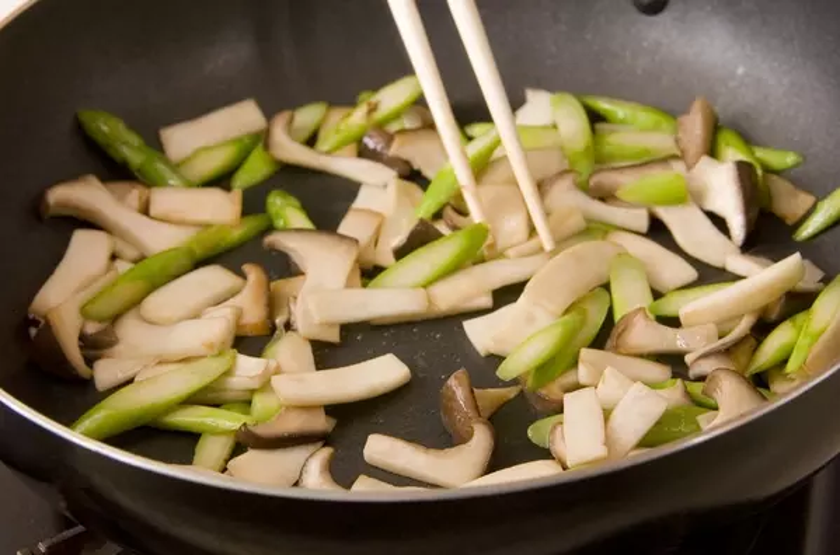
Comparing pixel [434, 168] with the white mushroom stem located at [342, 383], the nearer to the camera is the white mushroom stem located at [342, 383].
The king oyster mushroom slice located at [112, 215] and pixel [96, 339] sit about 0.06 meters from each other.
Measured point to point, the green asparagus piece located at [152, 397] and the white mushroom stem located at [342, 383] are 0.06 meters apart.
Pixel [624, 217] and pixel [434, 168] sit about 0.07 meters from each other.
The distance from the camera to the king oyster mushroom slice located at [112, 215] is 0.60 meters.
The distance from the camera to the green asparagus piece located at [152, 397] is 0.54 meters.
Seen from the camera, pixel [624, 217] lies at a depth of 0.60 meters.
The distance between the camera and pixel [96, 339] comes out to 0.57 meters.
